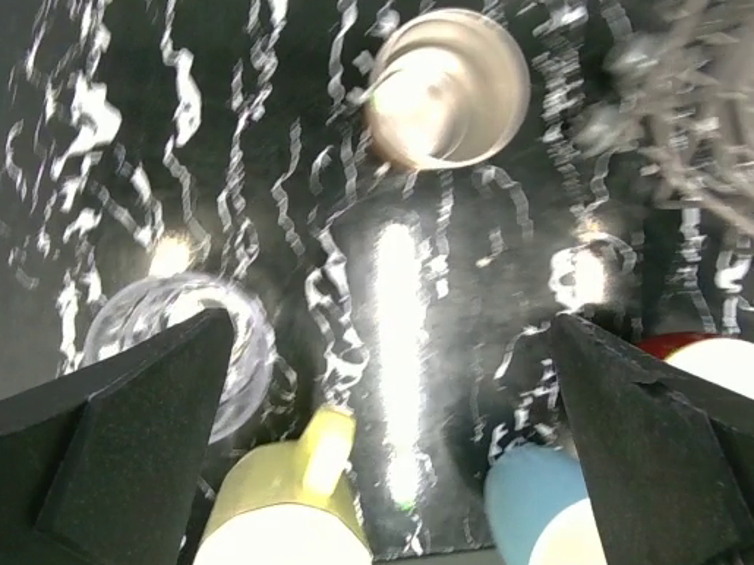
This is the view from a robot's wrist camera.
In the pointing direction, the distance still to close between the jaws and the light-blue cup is 30 millimetres.
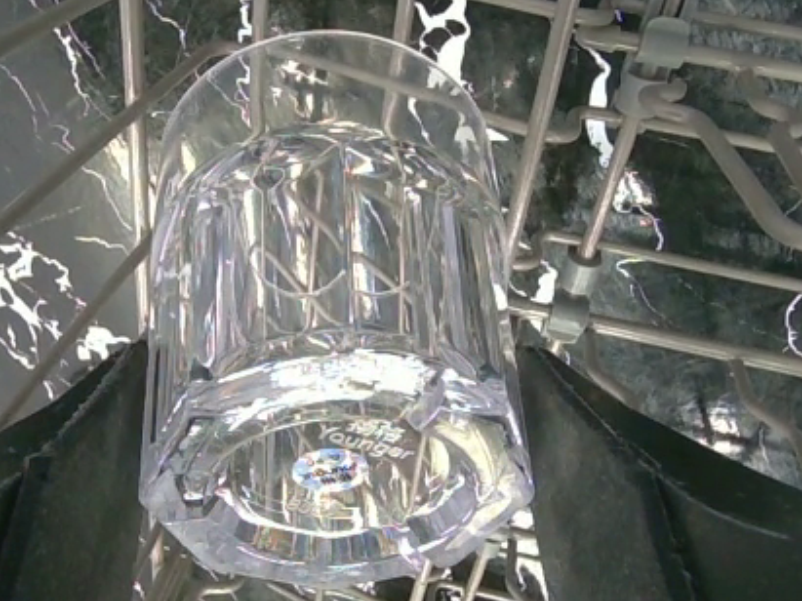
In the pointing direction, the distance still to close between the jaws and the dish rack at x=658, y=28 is 77 millimetres.
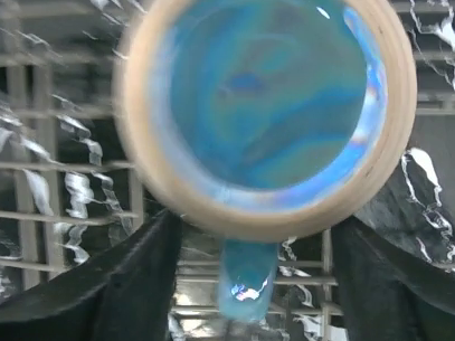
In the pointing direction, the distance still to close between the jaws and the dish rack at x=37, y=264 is 60 millimetres.
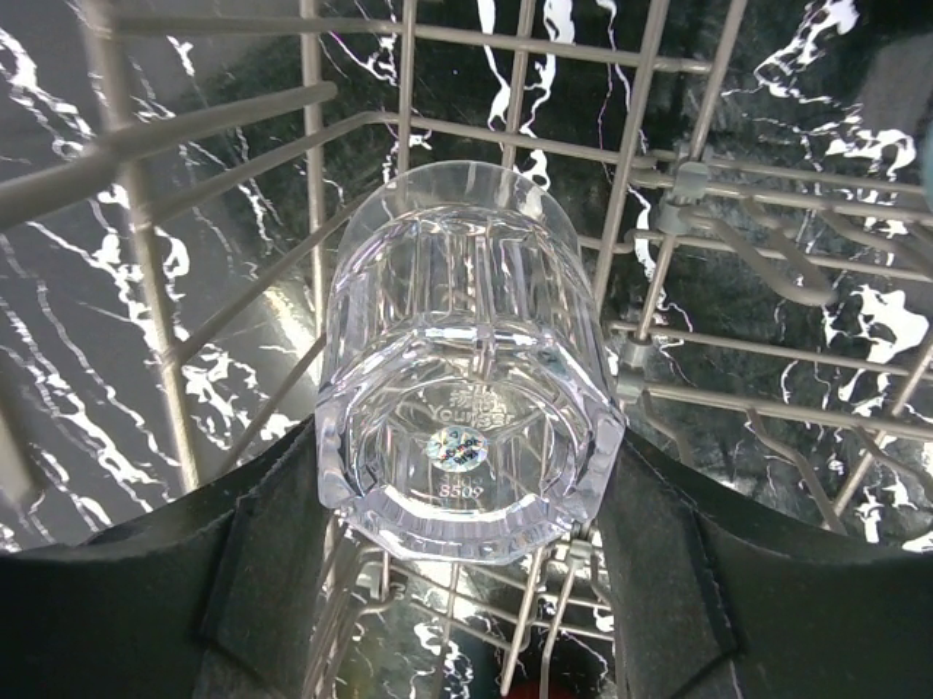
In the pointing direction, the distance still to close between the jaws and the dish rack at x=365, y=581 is 37 millimetres.
